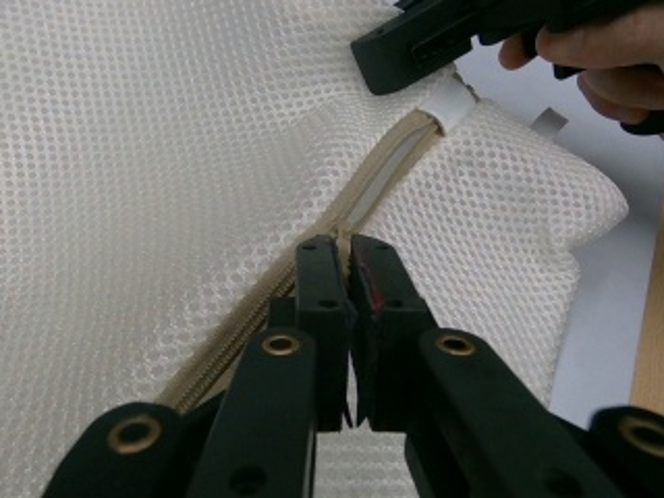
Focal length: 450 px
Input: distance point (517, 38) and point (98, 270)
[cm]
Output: 18.9 centimetres
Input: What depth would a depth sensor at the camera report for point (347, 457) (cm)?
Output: 11.2 centimetres
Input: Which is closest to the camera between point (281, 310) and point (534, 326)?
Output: Point (281, 310)
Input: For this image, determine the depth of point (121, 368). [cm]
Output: 11.5 centimetres
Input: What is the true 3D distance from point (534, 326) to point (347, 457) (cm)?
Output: 8.0 centimetres
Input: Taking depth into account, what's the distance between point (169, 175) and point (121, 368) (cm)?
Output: 8.8 centimetres
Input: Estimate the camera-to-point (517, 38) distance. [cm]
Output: 18.9 centimetres
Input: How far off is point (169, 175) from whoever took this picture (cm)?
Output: 17.7 centimetres
